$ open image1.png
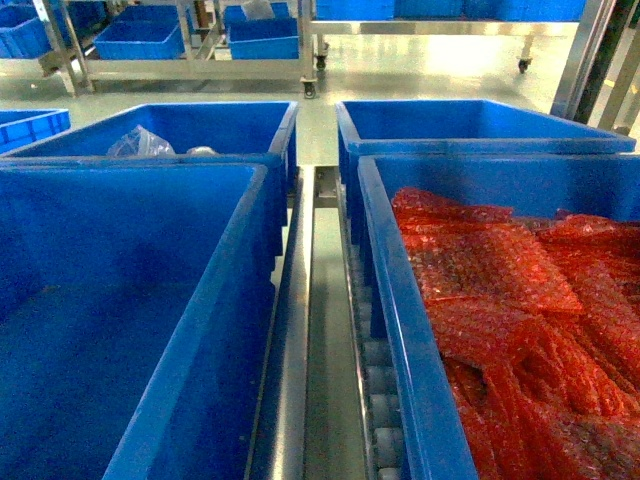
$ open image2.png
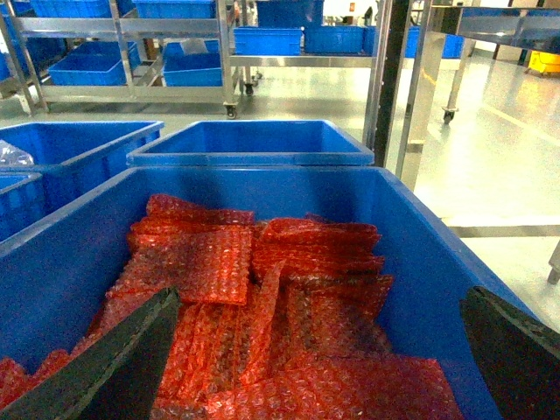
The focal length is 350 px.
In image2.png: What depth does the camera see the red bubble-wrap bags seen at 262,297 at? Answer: 0.329 metres
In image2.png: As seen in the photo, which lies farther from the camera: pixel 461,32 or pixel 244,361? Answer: Pixel 461,32
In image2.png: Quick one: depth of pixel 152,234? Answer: 0.418 metres
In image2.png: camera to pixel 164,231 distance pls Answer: 0.422 metres
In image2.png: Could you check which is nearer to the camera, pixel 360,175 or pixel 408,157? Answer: Pixel 360,175
